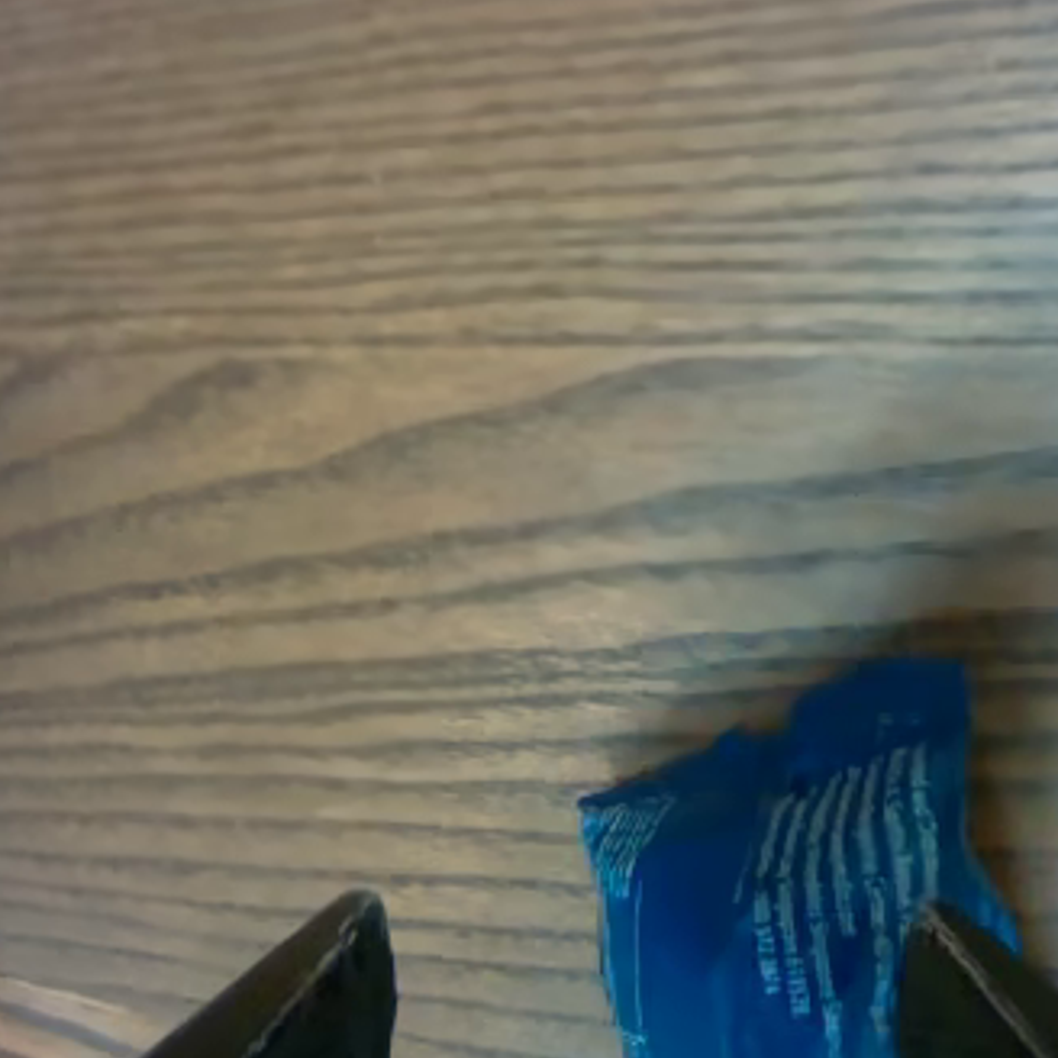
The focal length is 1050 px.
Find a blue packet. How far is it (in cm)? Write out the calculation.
Position in the image: (782, 846)
Endpoints: (605, 963), (991, 887)
Size in pixels = √((991 - 605)² + (963 - 887)²) = 393 px
True size ≈ 4.7 cm
Depth = focal length · true size / size in pixels = 1050 · 4.7 / 393 = 12.6 cm
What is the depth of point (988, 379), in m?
0.140
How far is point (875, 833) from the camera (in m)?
0.122
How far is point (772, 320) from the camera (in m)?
0.150
